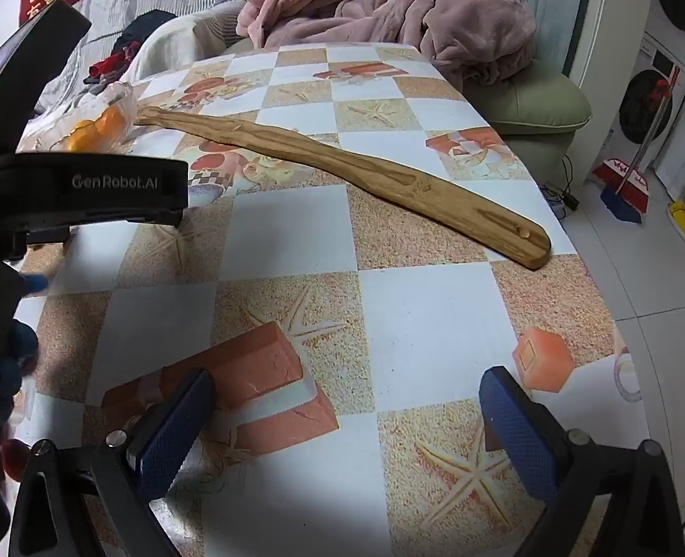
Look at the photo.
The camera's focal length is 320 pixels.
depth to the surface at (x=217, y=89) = 29.5 centimetres
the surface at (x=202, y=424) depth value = 9.4 centimetres
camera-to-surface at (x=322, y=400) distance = 11.0 centimetres
